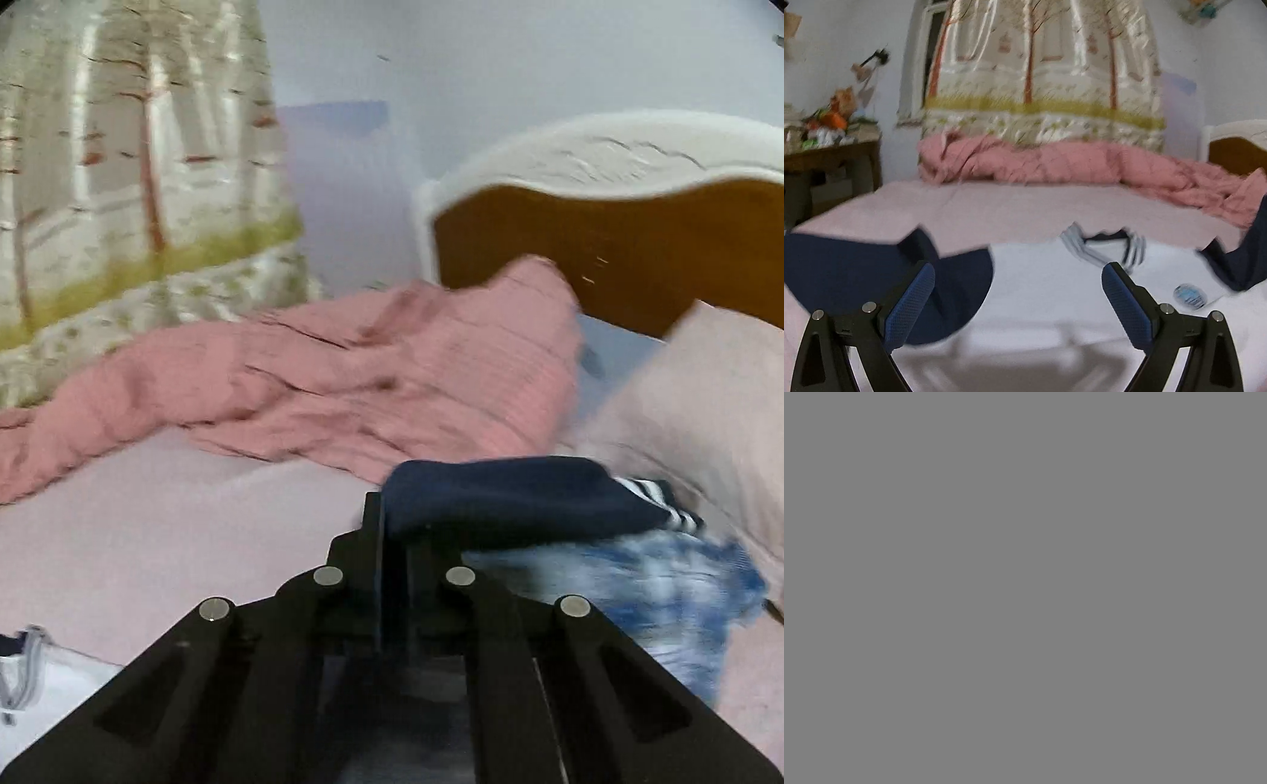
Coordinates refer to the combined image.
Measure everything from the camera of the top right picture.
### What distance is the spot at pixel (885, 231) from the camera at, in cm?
39.2 centimetres.

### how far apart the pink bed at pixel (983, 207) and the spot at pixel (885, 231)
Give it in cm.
27.9 centimetres.

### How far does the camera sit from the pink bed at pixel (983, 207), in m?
0.591 metres.

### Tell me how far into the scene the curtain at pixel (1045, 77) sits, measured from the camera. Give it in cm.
105.7 centimetres.

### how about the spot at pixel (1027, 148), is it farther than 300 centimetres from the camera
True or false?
False.

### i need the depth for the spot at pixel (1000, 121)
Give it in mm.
1153 millimetres.

